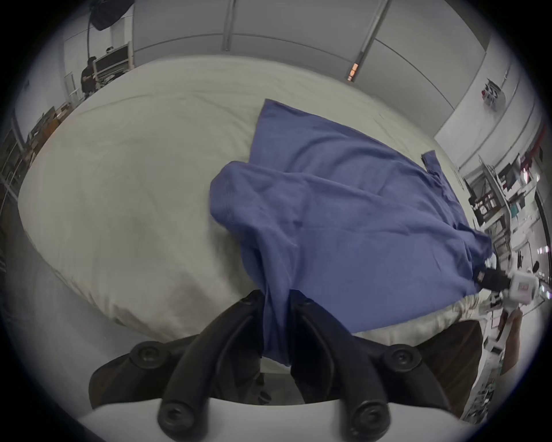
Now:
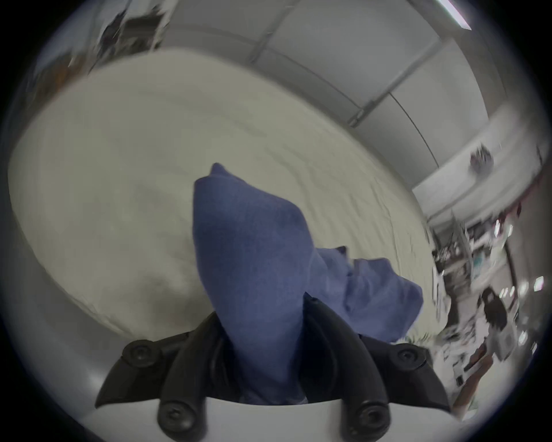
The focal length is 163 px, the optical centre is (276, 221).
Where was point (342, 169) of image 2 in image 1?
[336, 102]
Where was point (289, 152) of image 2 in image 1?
[262, 91]
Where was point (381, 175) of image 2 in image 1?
[390, 113]
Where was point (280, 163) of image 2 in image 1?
[249, 100]
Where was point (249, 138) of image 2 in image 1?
[212, 89]
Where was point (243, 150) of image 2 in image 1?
[203, 99]
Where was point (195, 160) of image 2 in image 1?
[151, 120]
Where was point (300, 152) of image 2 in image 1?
[276, 90]
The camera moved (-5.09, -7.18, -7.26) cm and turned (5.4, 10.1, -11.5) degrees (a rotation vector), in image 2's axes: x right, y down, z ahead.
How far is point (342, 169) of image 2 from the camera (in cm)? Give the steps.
Match in image 1: (336, 102)
Lens distortion: too large to triangulate
Depth by eye: about 41.1 cm
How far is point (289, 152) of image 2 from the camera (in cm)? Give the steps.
Match in image 1: (262, 91)
Lens distortion: too large to triangulate
Depth by eye: about 32.5 cm
